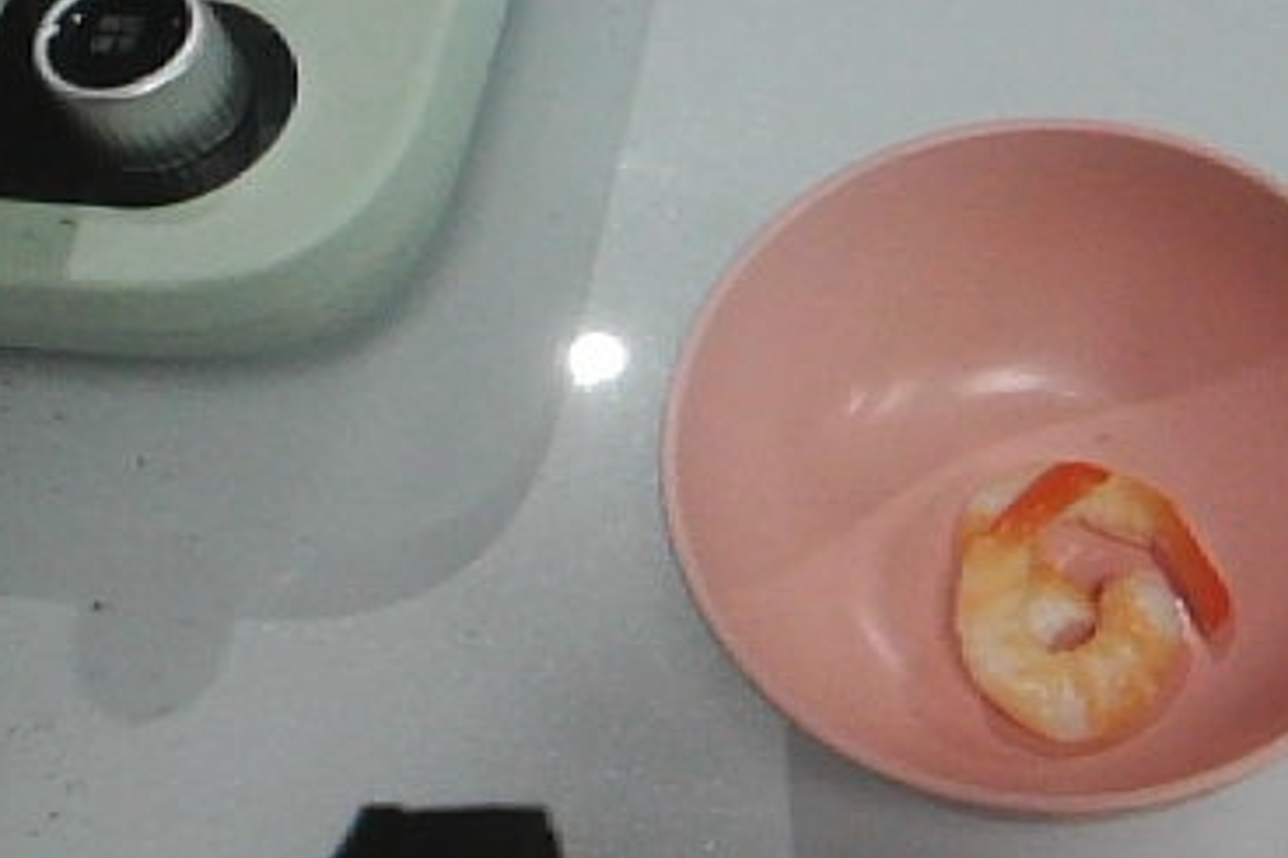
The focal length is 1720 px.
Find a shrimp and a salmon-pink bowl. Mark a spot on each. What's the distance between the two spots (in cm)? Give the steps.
Shrimp: at (1083, 663), depth ≈ 31.7 cm
Salmon-pink bowl: at (1013, 295), depth ≈ 34.1 cm
Difference across the image ≈ 7.1 cm
Depth difference = 34.1 - 31.7 = 2.4 cm
Distance = √(difference across the image² + depth difference²) = √(7.1² + 2.4²) = 7.5 cm
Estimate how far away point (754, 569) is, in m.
0.31
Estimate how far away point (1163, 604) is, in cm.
32.3
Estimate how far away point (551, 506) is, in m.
0.36
